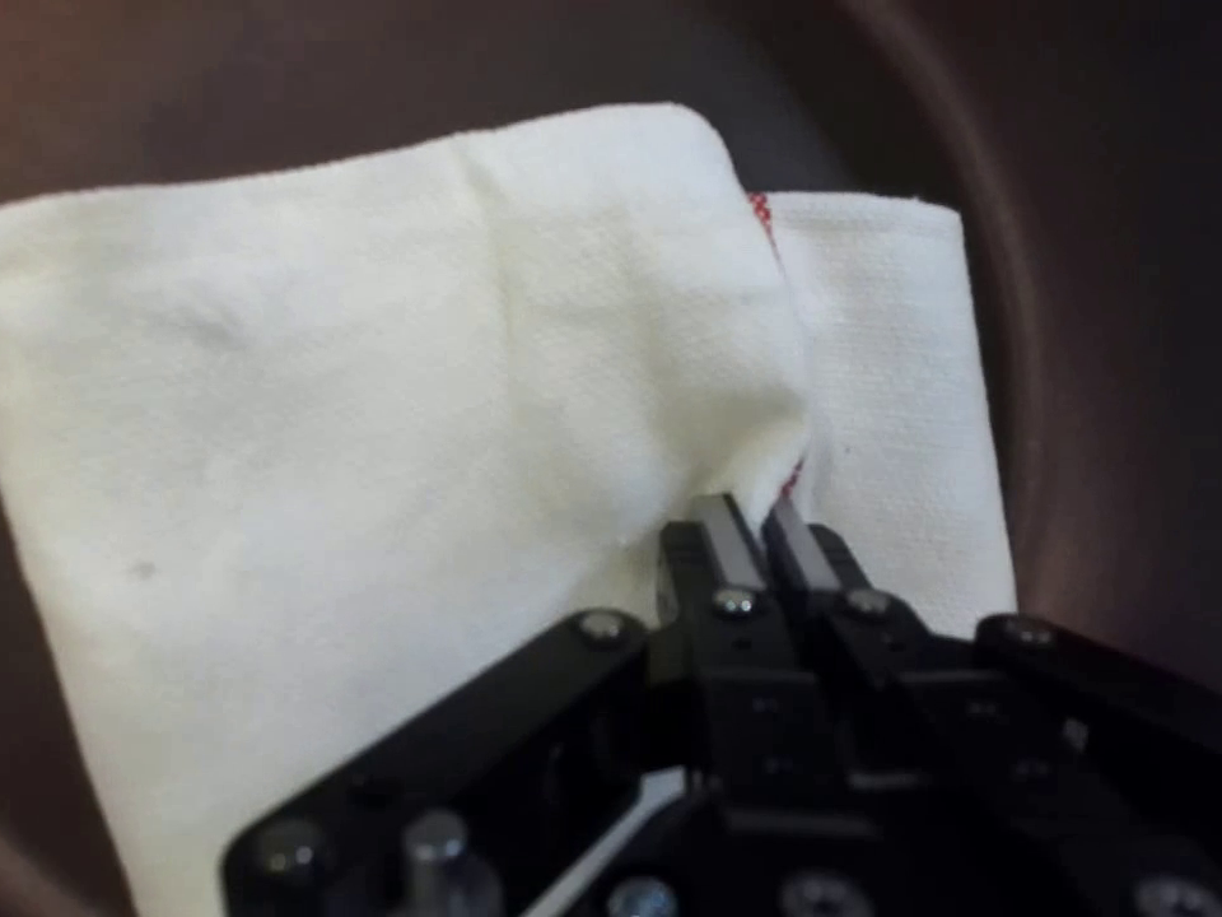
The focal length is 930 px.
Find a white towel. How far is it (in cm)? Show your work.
Pixel: (368, 383)
Opposite edges: (27, 581), (969, 306)
Size in pixels = √((969 - 27)² + (581 - 306)²) = 981 px
Physical size ≈ 17.8 cm
Distance = focal length × physical size / size in pixels = 930 × 17.8 / 981 = 16.9 cm
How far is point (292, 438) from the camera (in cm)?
16.5
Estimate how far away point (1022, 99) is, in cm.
18.9
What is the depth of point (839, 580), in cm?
13.9
